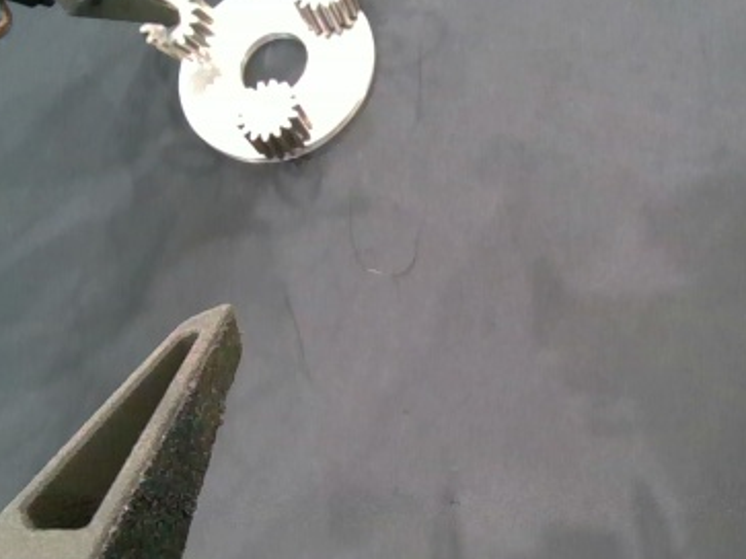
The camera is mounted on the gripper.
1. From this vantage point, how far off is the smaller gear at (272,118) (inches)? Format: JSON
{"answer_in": 16.1}
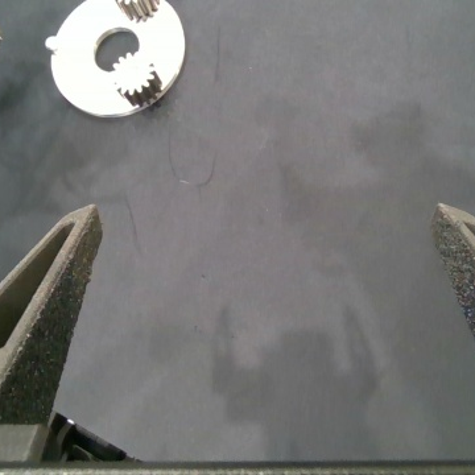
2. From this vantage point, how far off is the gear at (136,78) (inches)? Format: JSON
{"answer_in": 15.2}
